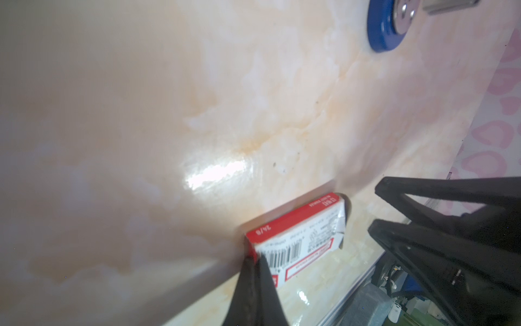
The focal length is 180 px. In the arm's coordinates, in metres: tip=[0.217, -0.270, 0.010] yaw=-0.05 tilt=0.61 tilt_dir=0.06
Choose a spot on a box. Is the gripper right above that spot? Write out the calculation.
Box: at (299, 237)
Spot straight below the gripper: (246, 260)
Error right in the picture ~ 0.027 m
Error up in the picture ~ 0.010 m
Picture right, in the arm's axes = (cos(yaw), sin(yaw)) = (cos(-0.05), sin(-0.05)) = (0.999, -0.050)
Picture up, in the arm's axes = (-sin(yaw), cos(yaw)) = (0.050, 0.999)
Move = error right * picture right + error up * picture up = 0.027 * (0.999, -0.050) + 0.010 * (0.050, 0.999) = (0.027, 0.009) m
Goal = tip + move = (0.217, -0.270) + (0.027, 0.009) = (0.244, -0.261) m
Length of the move = sqrt(0.027**2 + 0.009**2) = 0.028 m
Lined up (within 0.02 m)? 0.028 >= 0.02, so no
